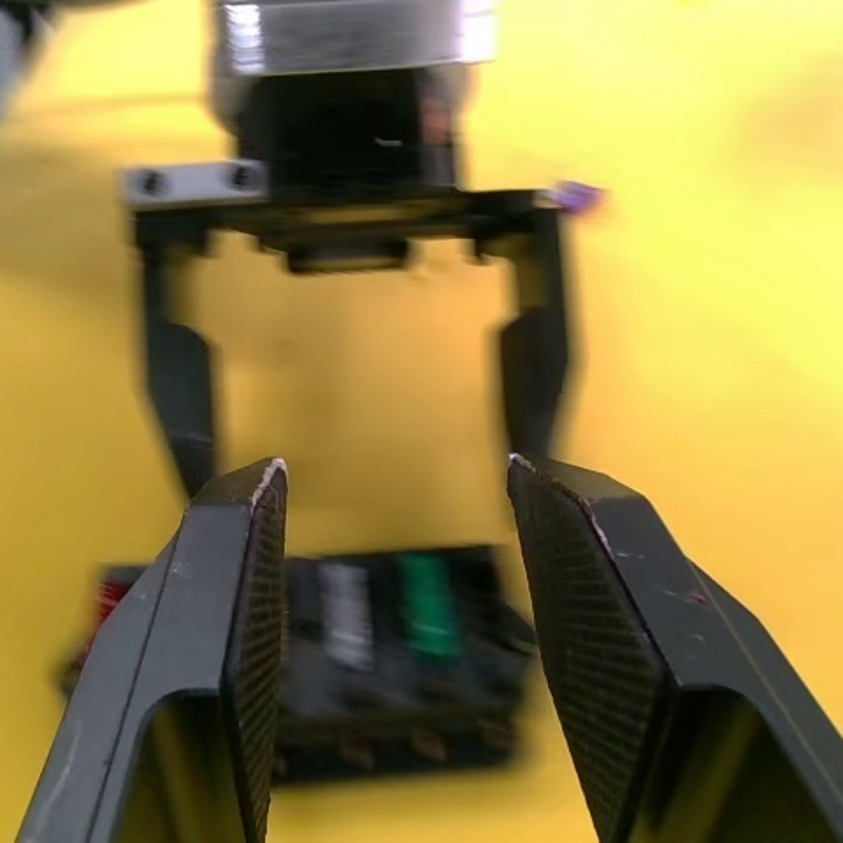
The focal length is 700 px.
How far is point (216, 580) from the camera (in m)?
0.067
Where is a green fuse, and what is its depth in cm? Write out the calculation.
Location: (429, 615)
Opposite edges: (419, 553), (435, 655)
Size in the image = √((435 - 419)² + (655 - 553)²) = 103 px
Real size ≈ 2.1 cm
Distance from the camera = focal length × real size / size in the image = 700 × 2.1 / 103 = 14.3 cm
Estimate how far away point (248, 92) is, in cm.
12.1
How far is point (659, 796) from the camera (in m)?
0.064
